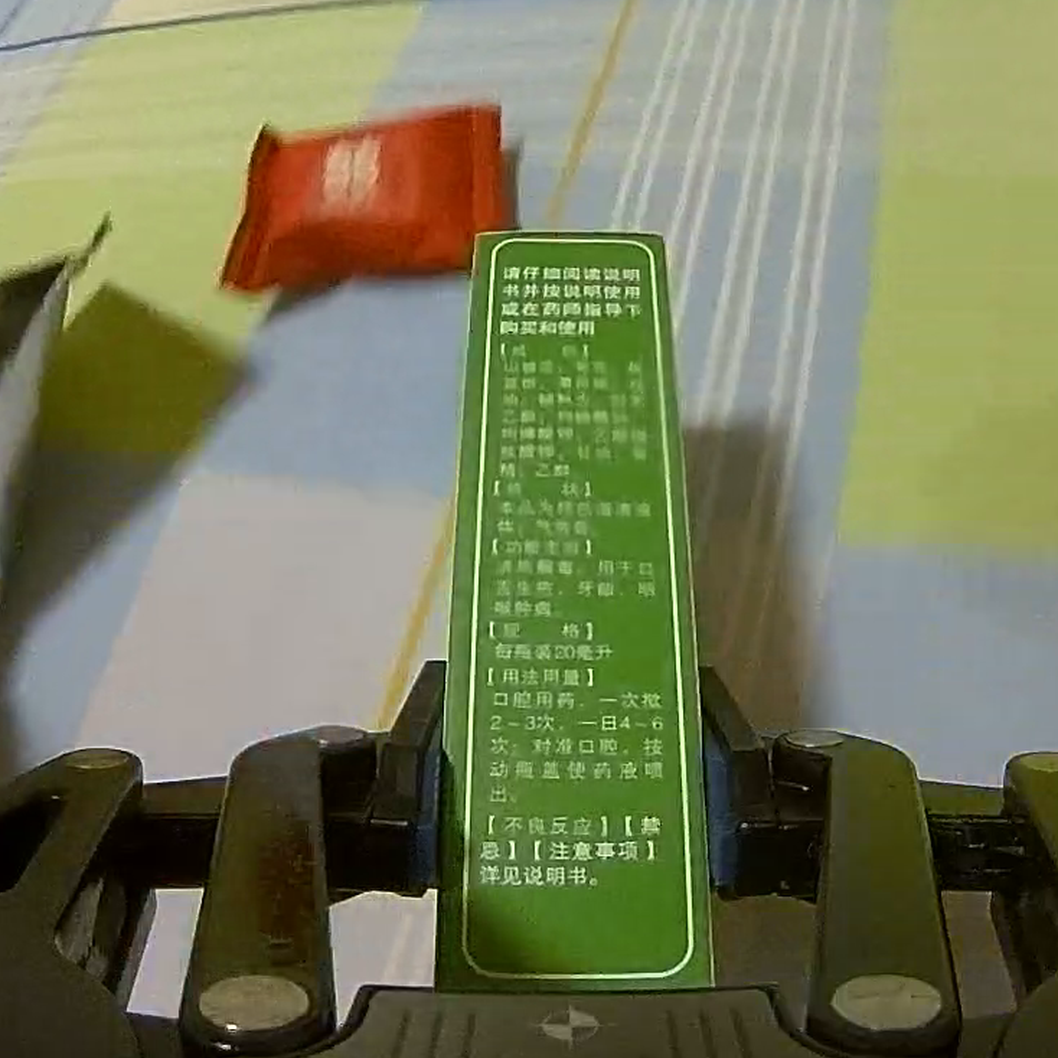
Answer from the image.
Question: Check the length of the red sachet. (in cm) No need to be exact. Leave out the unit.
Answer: 7

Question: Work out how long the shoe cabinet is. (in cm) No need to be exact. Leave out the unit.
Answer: No shoe cabinet visible.

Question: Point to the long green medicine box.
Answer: (578, 590)

